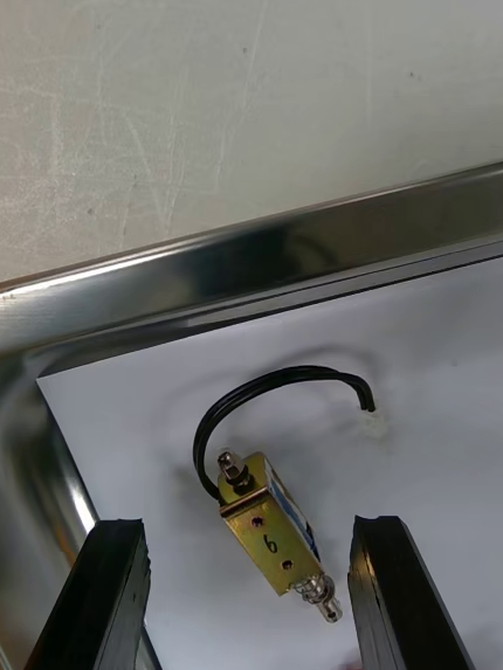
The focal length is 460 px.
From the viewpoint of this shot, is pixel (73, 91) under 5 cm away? No.
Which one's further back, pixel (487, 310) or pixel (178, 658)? pixel (178, 658)
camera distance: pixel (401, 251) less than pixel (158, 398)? Yes.
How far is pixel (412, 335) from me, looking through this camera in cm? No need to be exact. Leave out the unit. 12
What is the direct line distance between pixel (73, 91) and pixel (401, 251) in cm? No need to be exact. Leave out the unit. 8
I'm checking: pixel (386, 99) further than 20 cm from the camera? No.
